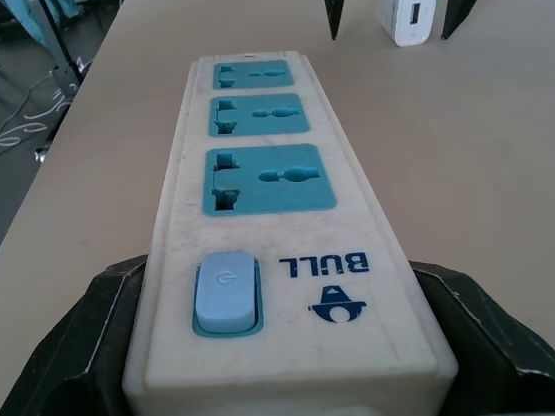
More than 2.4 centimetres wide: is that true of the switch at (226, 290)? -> No.
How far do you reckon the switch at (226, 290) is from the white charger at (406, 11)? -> 27.0 centimetres.
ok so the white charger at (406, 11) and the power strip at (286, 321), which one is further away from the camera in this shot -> The white charger.
